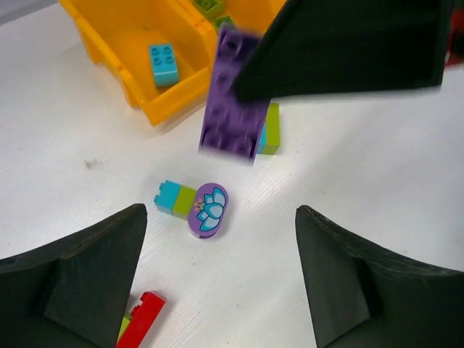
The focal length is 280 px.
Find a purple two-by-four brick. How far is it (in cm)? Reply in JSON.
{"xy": [233, 123], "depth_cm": 13.3}
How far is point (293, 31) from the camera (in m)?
0.103
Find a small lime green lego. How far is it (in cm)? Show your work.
Position in the image: (185, 196)
Opposite edges: (178, 217), (189, 188)
Span in pixels = sqrt((189 - 178)^2 + (217 - 188)^2) = 31 px
Actual span: about 3.6 cm
Distance from the camera = focal length * actual span / span in pixels = 280 * 3.6 / 31 = 32.5 cm
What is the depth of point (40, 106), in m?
0.368
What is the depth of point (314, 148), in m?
0.404
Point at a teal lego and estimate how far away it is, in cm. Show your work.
Position in the image: (163, 63)
Opposite edges: (152, 67), (175, 62)
Span in pixels = sqrt((175 - 152)^2 + (67 - 62)^2) = 24 px
Actual span: about 3.0 cm
Distance from the camera = focal length * actual span / span in pixels = 280 * 3.0 / 24 = 35.0 cm
